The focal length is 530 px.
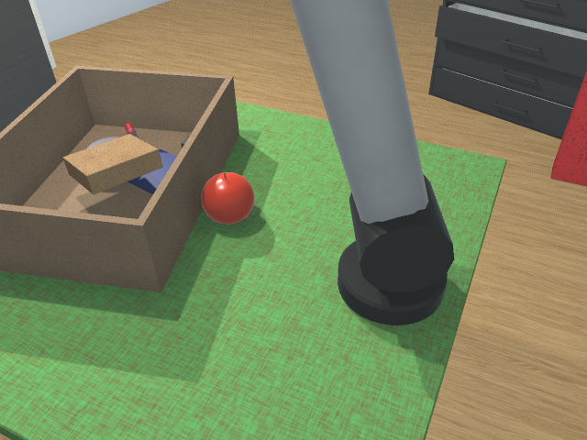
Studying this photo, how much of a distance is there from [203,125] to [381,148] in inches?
14.60

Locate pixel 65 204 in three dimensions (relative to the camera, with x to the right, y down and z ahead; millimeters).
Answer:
(-367, -24, 860)

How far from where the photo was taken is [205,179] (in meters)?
0.848

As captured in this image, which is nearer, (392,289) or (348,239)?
(392,289)

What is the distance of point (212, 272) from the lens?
0.743 meters

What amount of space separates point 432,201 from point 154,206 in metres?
0.339

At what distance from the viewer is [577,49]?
1.988m

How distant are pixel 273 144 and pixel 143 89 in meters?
0.257

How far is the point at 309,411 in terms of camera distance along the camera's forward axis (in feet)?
1.912

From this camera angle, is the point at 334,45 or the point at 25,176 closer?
the point at 334,45

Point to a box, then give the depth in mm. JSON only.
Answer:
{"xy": [113, 163], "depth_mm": 787}

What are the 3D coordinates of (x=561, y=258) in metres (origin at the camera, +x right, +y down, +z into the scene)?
(0.878, 0.128, 1.748)

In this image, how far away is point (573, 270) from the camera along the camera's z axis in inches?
67.19

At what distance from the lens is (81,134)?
100.3 centimetres

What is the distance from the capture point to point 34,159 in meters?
0.877

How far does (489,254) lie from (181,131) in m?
1.180

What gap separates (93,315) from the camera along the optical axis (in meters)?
0.690

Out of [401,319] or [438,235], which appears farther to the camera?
[401,319]
